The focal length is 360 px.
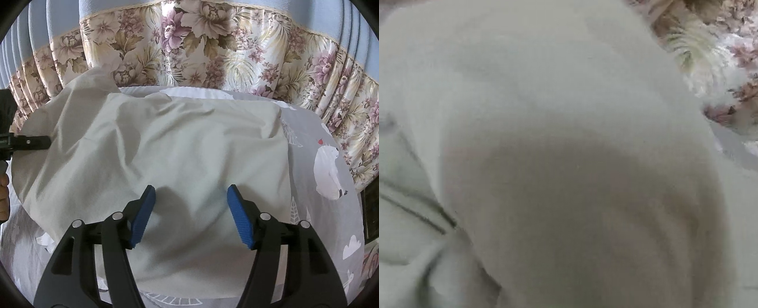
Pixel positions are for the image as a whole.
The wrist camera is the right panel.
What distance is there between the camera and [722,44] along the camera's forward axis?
495 mm

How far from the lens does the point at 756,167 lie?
0.472 metres

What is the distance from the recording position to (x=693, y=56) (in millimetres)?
523

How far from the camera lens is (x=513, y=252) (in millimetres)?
90

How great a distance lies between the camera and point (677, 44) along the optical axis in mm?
523

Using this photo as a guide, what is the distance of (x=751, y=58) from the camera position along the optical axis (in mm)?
484
